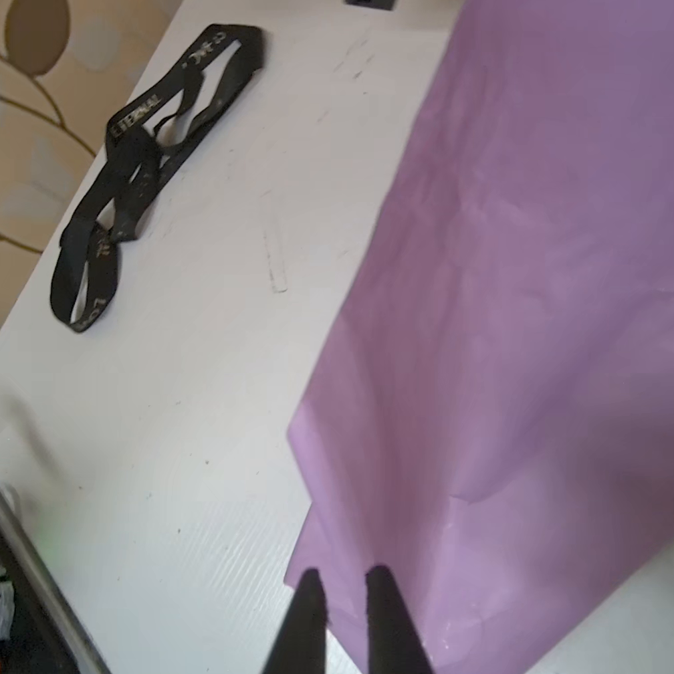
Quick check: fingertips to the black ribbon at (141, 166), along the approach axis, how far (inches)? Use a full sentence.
For the fingertips to be even with the black ribbon at (141, 166), the arm must advance 15.6 inches.
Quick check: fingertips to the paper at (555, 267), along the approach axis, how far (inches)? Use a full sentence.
For the fingertips to be even with the paper at (555, 267), the arm must advance 5.8 inches.
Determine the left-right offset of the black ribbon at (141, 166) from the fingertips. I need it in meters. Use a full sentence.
The arm's lateral step to align the jaws with the black ribbon at (141, 166) is 0.193 meters to the left.
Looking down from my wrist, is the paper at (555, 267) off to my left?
No.
